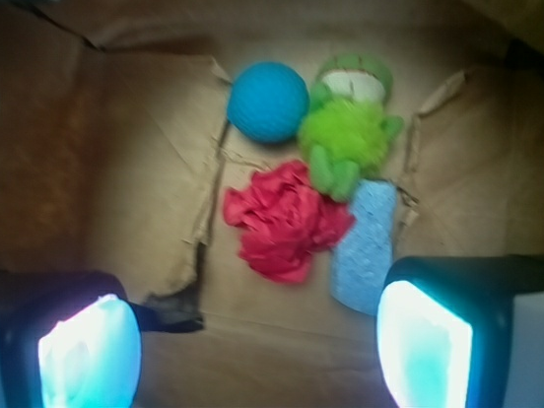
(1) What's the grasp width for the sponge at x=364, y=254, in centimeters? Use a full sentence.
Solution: The true width of the sponge at x=364, y=254 is 2.4 cm.
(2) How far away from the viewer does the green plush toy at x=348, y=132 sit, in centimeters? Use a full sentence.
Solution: From the viewpoint of this photo, the green plush toy at x=348, y=132 is 14.3 cm away.
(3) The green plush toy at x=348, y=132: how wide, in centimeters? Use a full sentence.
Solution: For the green plush toy at x=348, y=132, the width is 4.1 cm.
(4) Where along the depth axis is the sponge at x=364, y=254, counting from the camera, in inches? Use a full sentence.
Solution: The distance between the lens and the sponge at x=364, y=254 is 6.1 in.
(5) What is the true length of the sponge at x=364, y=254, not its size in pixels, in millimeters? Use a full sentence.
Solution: The true length of the sponge at x=364, y=254, not its pixel size, is 63 mm.
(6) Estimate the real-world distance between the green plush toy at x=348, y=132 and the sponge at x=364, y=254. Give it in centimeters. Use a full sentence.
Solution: Measured in 3D, the distance from the green plush toy at x=348, y=132 to the sponge at x=364, y=254 is 5.9 cm.
